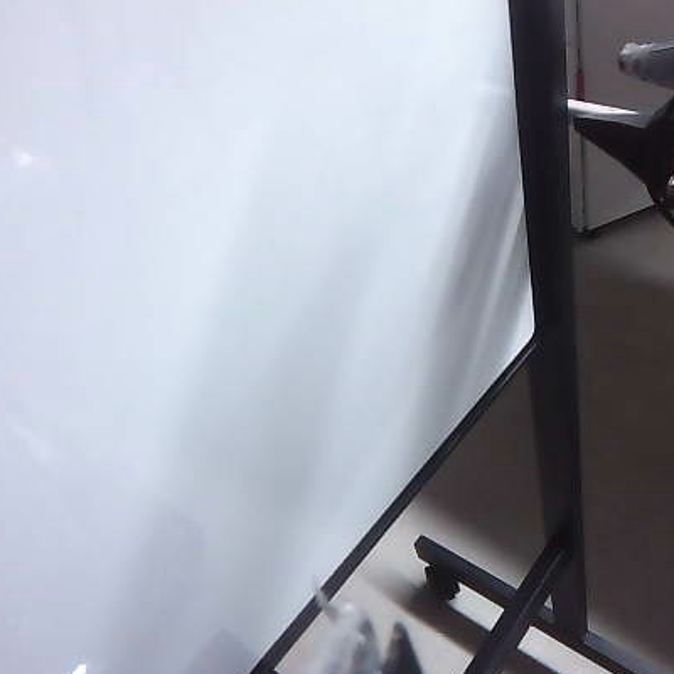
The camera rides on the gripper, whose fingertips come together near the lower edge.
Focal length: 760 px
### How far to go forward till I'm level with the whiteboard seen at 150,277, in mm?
211 mm

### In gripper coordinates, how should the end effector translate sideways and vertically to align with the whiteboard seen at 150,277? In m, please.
left by 0.111 m, then down by 0.043 m

